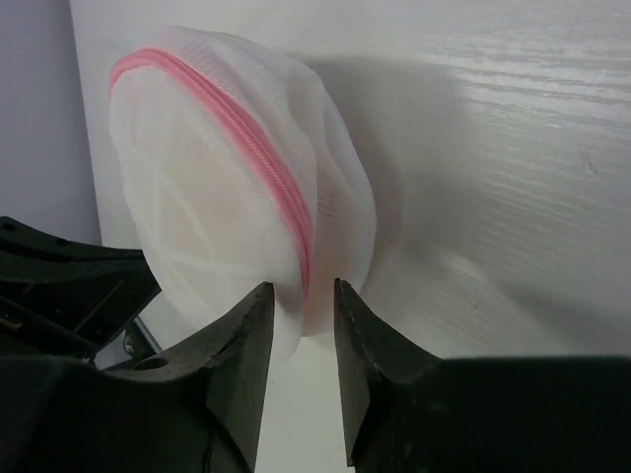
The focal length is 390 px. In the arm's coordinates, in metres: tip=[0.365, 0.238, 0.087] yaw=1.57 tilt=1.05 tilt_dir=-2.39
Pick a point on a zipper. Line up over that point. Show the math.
Zipper: pixel (238, 123)
Going straight down, the gripper lands at: (303, 289)
Gap right in the picture: about -0.006 m
Gap up in the picture: about 0.061 m
Picture right, in the arm's axes = (cos(yaw), sin(yaw)) = (cos(1.57), sin(1.57)) = (0.001, 1.000)
Picture up, in the arm's axes = (-sin(yaw), cos(yaw)) = (-1.000, 0.001)
Move = gap right * picture right + gap up * picture up = -0.006 * (0.001, 1.000) + 0.061 * (-1.000, 0.001) = (-0.061, -0.006) m
Goal = tip + move = (0.365, 0.238) + (-0.061, -0.006) = (0.304, 0.232) m
Distance to move = sqrt((-0.061)^2 + (-0.006)^2) = 0.061 m
Lined up already (within 0.02 m)? 0.061 >= 0.02, so no
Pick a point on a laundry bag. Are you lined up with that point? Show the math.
Laundry bag: pixel (248, 192)
Going straight down, the gripper lands at: (303, 289)
Gap right in the picture: about -0.008 m
Gap up in the picture: about 0.038 m
Picture right, in the arm's axes = (cos(yaw), sin(yaw)) = (cos(1.57), sin(1.57)) = (0.001, 1.000)
Picture up, in the arm's axes = (-sin(yaw), cos(yaw)) = (-1.000, 0.001)
Move = gap right * picture right + gap up * picture up = -0.008 * (0.001, 1.000) + 0.038 * (-1.000, 0.001) = (-0.038, -0.008) m
Goal = tip + move = (0.365, 0.238) + (-0.038, -0.008) = (0.327, 0.230) m
Distance to move = sqrt((-0.038)^2 + (-0.008)^2) = 0.039 m
Lined up (within 0.02 m)? 0.039 >= 0.02, so no
